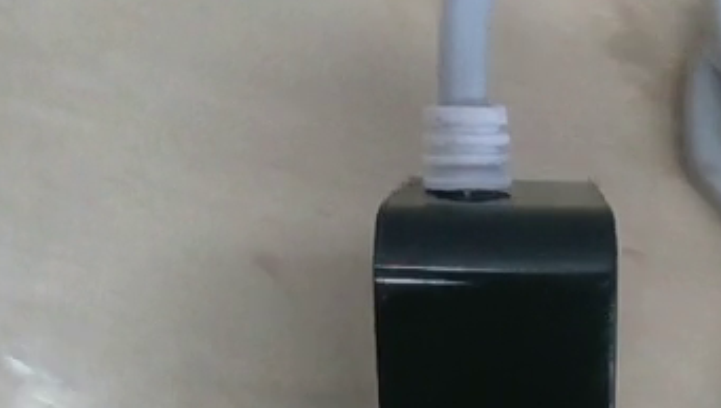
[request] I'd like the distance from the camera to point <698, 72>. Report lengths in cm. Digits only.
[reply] 19.7
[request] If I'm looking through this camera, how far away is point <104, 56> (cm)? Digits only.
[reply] 18.5
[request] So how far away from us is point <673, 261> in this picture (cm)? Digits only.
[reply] 19.8
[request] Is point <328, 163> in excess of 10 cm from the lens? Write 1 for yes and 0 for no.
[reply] 1
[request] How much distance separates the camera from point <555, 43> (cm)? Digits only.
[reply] 19.8
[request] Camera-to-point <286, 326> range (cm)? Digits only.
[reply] 18.5
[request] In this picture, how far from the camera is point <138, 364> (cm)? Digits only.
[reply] 18.0
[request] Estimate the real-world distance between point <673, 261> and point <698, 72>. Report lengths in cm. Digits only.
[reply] 4.2
